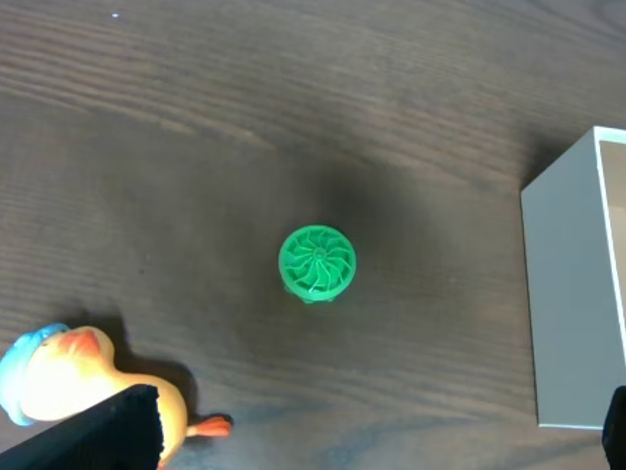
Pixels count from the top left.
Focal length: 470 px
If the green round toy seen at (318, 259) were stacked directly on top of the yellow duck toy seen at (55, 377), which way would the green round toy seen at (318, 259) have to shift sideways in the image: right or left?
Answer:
left
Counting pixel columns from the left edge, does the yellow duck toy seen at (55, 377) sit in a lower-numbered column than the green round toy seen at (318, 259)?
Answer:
yes
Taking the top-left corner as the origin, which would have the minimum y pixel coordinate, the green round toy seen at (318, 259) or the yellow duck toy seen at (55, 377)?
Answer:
the green round toy
